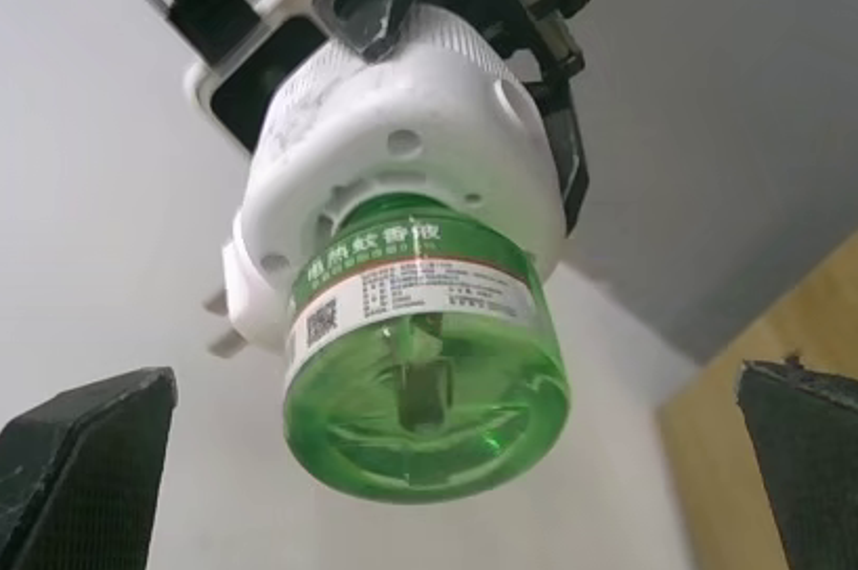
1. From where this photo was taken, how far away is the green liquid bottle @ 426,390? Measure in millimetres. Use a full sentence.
The green liquid bottle @ 426,390 lies at roughly 119 mm from the camera.
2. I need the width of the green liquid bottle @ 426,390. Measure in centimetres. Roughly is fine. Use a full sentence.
The width of the green liquid bottle @ 426,390 is 4 cm.
